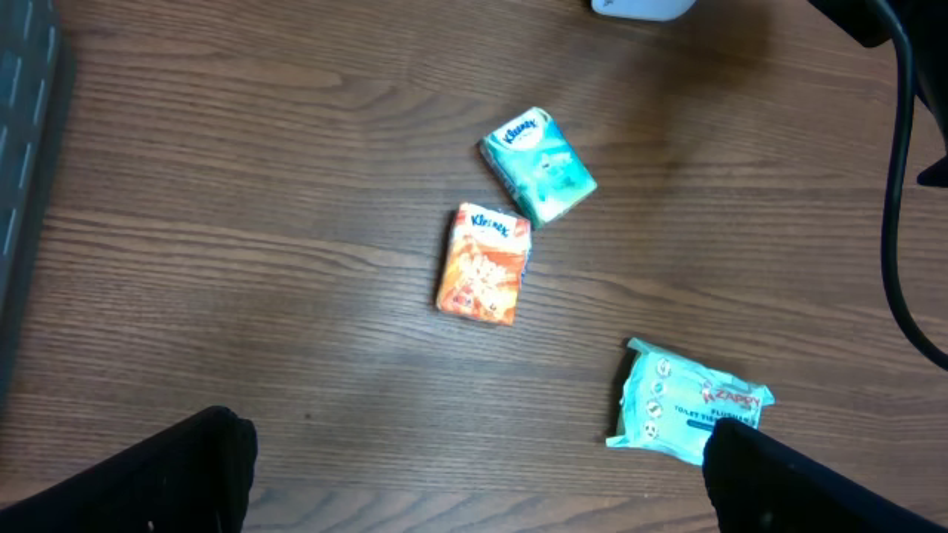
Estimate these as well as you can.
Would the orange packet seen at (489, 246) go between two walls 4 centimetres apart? No
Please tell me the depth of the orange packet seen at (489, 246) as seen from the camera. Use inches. 12.6 inches
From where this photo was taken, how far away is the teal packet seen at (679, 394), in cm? 34.5 centimetres
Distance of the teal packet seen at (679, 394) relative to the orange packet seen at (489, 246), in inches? 6.9 inches
